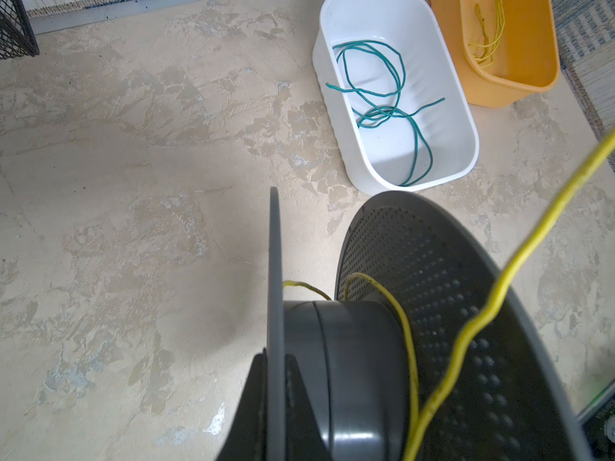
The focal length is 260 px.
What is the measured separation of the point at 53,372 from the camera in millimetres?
230

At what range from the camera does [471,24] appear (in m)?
0.47

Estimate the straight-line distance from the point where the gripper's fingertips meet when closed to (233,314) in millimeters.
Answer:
212

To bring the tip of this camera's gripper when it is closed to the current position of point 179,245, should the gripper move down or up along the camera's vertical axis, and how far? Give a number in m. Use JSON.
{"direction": "up", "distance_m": 0.032}

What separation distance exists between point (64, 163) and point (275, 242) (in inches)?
12.09

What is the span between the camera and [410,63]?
0.39 metres

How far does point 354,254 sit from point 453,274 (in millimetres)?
82

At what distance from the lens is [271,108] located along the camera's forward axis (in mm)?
336

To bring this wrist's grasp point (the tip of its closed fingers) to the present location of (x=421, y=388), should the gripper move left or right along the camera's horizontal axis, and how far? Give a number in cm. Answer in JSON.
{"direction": "right", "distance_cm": 6.1}

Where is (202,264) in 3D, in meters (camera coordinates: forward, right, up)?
(0.285, -0.122, -0.037)

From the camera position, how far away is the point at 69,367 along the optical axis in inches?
9.23

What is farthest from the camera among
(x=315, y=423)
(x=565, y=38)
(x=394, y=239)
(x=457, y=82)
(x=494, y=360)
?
(x=565, y=38)

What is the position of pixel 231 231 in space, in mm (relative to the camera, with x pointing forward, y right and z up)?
(300, -92, 0)

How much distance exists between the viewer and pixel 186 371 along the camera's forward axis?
267mm

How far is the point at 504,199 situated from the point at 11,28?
23.58 inches

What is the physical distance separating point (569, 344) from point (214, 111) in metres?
0.59

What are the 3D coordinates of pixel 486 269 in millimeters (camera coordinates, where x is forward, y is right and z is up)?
(93, 58, -12)

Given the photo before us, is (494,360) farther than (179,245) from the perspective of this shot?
No

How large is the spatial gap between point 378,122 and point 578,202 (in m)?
0.38

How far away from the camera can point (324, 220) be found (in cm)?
33.8

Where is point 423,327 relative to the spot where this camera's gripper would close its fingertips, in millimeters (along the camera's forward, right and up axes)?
(28, 63, 8)

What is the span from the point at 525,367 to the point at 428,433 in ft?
0.19

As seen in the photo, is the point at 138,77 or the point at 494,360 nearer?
the point at 494,360

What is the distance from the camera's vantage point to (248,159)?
317 mm

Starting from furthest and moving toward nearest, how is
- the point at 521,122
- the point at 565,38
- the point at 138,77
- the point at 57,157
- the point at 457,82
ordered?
1. the point at 565,38
2. the point at 521,122
3. the point at 457,82
4. the point at 138,77
5. the point at 57,157

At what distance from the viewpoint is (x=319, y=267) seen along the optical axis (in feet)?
1.08
